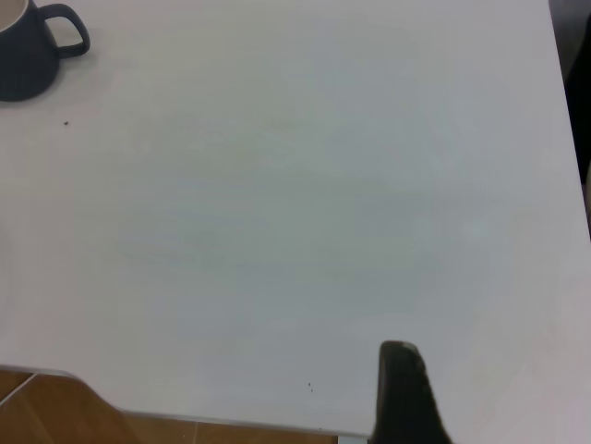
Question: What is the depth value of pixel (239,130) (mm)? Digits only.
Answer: 583

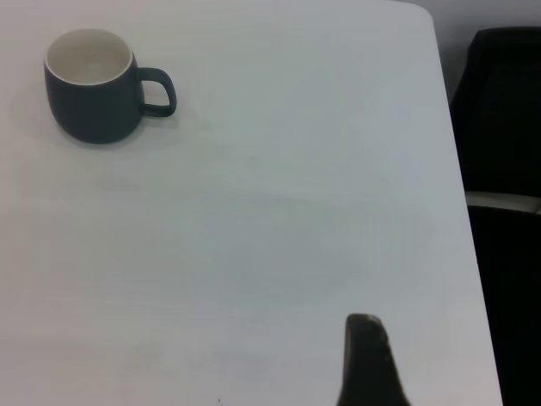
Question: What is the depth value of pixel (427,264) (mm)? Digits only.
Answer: 543

